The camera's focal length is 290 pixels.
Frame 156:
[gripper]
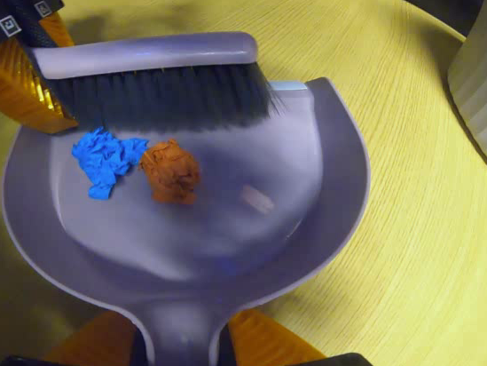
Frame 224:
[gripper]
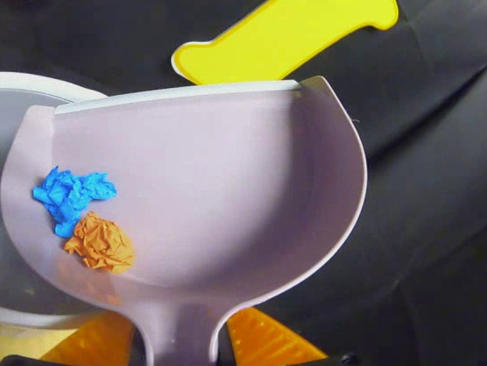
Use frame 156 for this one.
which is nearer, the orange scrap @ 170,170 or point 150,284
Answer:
That's point 150,284.
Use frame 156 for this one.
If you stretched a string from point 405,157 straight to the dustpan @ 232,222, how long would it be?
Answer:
Best guess: 16.0 centimetres.
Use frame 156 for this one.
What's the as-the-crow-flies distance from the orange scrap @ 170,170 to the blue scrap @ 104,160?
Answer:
Best guess: 4.3 centimetres.
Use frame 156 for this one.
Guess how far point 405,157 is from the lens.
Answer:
21.0 centimetres or so.
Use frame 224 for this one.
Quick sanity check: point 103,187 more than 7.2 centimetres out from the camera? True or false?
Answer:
True
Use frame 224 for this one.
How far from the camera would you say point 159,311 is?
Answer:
10.5 centimetres, roughly.
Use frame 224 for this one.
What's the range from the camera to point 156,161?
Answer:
Somewhere near 15.4 centimetres.
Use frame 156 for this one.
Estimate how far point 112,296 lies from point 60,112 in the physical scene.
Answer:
Around 12.1 centimetres, point to point.
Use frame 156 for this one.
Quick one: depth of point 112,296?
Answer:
Around 11.6 centimetres.
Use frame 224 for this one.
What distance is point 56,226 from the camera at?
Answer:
Approximately 12.9 centimetres.
